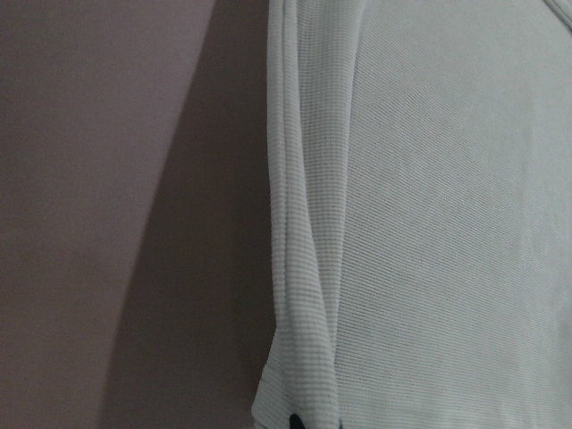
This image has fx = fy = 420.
**Question:** distance from camera to the spot at x=59, y=304?
[1] 72 mm
[2] 48 mm
[3] 161 mm
[4] 108 mm
**Answer:** [3] 161 mm

**Question:** Going by depth from the camera, is the spot at x=559, y=402 the nearer one relative to the spot at x=374, y=382?
[1] Yes
[2] No
**Answer:** [2] No

**Question:** For my depth test, please say which of the spot at x=500, y=218 and the spot at x=243, y=97 is the farther object.
[1] the spot at x=500, y=218
[2] the spot at x=243, y=97
**Answer:** [1] the spot at x=500, y=218

**Question:** Give me the range from the camera to the spot at x=495, y=317.
[1] 562 mm
[2] 311 mm
**Answer:** [2] 311 mm

**Question:** depth from camera for the spot at x=335, y=165
[1] 206 mm
[2] 411 mm
[3] 146 mm
[4] 291 mm
**Answer:** [1] 206 mm

